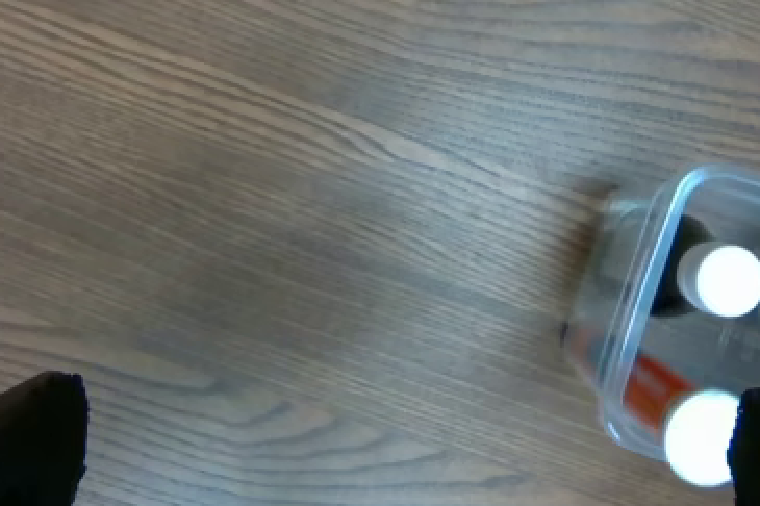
Query: I need to center on the container @ (623, 340). Shift left or right? Reply in plain English.
Result: Right for the container @ (623, 340).
Query: how far ahead of the gripper tips is the container @ (623, 340) along its axis
Reply in plain English.
Result: Roughly 16.1 centimetres ahead of the tips.
